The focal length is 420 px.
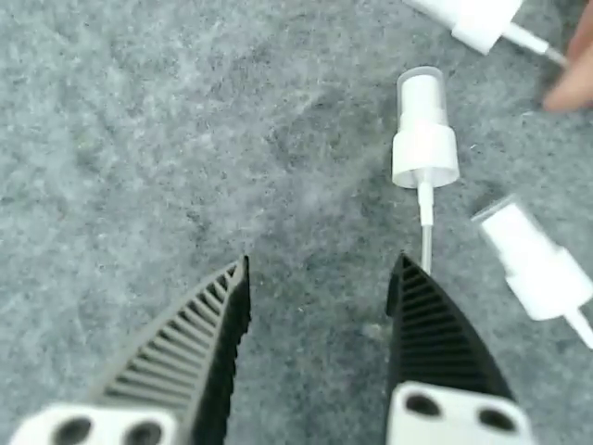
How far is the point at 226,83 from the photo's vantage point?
15.0 centimetres

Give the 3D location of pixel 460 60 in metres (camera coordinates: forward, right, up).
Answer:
(0.155, 0.061, 0.061)

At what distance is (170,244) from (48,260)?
40mm

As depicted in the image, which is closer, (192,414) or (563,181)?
(192,414)

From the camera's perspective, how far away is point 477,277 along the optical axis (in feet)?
0.460

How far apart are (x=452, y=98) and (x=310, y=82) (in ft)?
0.170

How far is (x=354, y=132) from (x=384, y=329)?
2.69 inches

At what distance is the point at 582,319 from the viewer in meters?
0.128

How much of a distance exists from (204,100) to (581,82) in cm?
12.5

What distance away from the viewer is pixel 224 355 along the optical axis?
9.7cm

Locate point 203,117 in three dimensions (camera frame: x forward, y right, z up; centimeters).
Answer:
(14.7, -3.2, 3.8)

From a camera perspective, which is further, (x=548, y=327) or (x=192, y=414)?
(x=548, y=327)

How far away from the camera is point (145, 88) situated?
5.86 inches

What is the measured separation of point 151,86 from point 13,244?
0.230ft

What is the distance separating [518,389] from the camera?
5.25 inches

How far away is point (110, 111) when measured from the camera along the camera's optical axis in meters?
0.147

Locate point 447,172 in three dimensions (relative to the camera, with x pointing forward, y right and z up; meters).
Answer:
(0.133, 0.048, 0.016)

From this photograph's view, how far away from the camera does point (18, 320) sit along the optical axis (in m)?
0.134

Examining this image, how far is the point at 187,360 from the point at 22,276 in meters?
0.082

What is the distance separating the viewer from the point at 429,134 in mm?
132

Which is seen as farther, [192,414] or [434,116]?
[434,116]
